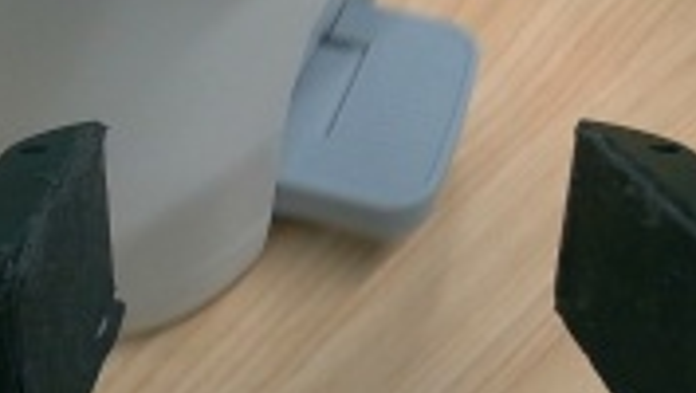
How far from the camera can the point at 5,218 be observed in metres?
0.08

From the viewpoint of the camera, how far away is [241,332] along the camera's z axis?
19.3 cm

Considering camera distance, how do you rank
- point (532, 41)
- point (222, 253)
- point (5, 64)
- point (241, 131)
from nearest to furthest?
point (5, 64) → point (241, 131) → point (222, 253) → point (532, 41)

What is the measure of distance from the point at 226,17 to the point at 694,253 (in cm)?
7.6

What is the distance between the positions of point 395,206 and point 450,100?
0.04 metres

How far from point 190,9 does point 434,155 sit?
85 mm

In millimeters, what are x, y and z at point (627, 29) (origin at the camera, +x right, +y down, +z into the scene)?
(91, -55, 289)

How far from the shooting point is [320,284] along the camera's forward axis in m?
0.20

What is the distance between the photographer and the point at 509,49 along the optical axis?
0.896 ft

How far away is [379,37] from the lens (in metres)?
0.22

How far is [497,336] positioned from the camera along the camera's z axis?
0.662 ft

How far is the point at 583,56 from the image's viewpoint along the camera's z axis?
0.28 meters

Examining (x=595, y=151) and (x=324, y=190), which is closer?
(x=595, y=151)

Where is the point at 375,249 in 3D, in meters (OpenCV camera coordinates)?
(0.006, 0.013, 0.214)

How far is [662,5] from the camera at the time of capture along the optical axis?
301mm

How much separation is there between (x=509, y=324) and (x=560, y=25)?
12.1cm

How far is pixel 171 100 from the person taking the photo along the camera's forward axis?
0.443ft

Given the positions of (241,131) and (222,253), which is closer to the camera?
(241,131)

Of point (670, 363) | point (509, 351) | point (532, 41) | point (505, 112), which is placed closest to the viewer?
point (670, 363)

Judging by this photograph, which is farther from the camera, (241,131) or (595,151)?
(241,131)

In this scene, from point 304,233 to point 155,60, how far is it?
94 millimetres

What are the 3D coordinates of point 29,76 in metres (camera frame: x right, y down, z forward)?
(-0.047, -0.018, 0.122)

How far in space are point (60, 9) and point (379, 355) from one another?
11.2 cm
